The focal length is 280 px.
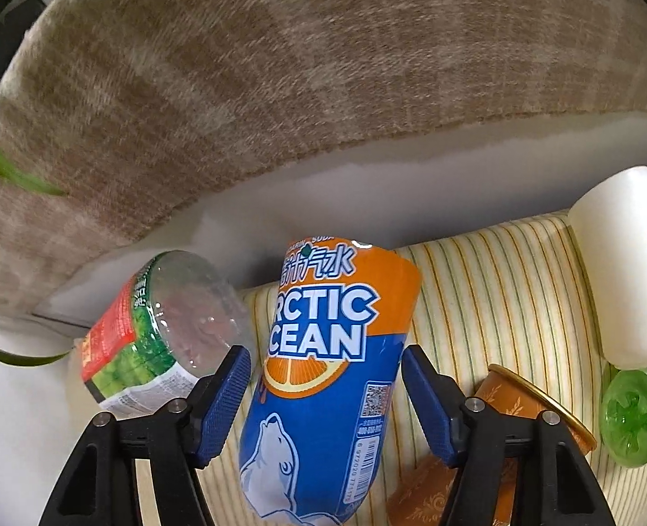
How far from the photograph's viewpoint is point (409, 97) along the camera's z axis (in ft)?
0.337

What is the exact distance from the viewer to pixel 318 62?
86mm

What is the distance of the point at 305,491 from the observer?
2.77 inches

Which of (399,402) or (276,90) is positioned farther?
(399,402)

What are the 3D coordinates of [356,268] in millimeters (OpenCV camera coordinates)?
(11, 2, 94)

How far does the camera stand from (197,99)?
0.090m

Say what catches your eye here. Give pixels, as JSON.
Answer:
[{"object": "green-labelled clear bottle", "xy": [159, 338]}, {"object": "white cup", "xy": [627, 266]}, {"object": "green bottle", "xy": [641, 411]}]

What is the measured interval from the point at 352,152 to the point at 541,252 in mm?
128

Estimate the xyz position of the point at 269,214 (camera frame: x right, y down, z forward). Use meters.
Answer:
(-0.035, -0.031, 0.178)

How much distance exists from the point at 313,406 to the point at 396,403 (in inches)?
2.87

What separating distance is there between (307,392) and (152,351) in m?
0.062

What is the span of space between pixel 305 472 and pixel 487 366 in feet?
0.356

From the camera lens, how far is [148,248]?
179 millimetres

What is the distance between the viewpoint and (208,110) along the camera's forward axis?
0.097 metres

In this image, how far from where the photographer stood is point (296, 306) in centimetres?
9.6

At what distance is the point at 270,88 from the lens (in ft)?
0.310

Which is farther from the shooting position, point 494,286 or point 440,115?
point 494,286
